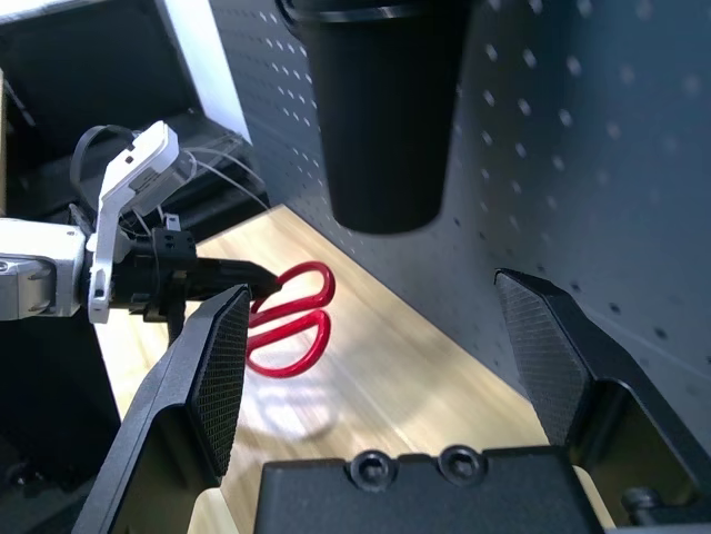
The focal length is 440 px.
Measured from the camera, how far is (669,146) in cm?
16.6

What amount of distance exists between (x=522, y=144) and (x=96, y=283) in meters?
0.283

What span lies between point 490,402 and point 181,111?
1.335 m

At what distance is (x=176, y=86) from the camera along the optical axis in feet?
4.348

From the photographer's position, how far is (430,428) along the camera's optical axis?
35.8 centimetres

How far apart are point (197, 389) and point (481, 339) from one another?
32.2cm

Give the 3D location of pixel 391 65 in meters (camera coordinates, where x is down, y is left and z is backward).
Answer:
(-0.079, -0.016, -0.170)

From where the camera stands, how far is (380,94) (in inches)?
7.03

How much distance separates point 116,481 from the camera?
0.067 metres

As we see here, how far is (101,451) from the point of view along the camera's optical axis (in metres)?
0.966

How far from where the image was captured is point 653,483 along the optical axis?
0.070 meters

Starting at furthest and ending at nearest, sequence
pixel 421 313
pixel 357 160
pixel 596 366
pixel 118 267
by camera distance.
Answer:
pixel 421 313
pixel 118 267
pixel 357 160
pixel 596 366

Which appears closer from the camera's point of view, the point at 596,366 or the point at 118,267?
the point at 596,366

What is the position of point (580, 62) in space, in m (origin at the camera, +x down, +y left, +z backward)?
(-0.088, -0.099, -0.186)

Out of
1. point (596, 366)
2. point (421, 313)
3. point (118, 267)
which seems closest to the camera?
point (596, 366)

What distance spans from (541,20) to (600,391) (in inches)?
7.00

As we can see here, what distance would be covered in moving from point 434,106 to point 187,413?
0.157 meters

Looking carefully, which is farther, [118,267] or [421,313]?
[421,313]

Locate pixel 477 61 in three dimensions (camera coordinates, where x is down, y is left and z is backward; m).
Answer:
(-0.109, -0.068, -0.231)

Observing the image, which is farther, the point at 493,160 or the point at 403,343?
the point at 403,343

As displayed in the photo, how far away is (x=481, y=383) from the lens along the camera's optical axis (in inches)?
14.94

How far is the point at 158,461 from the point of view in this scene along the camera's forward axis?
0.249 feet

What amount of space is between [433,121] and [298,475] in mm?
165
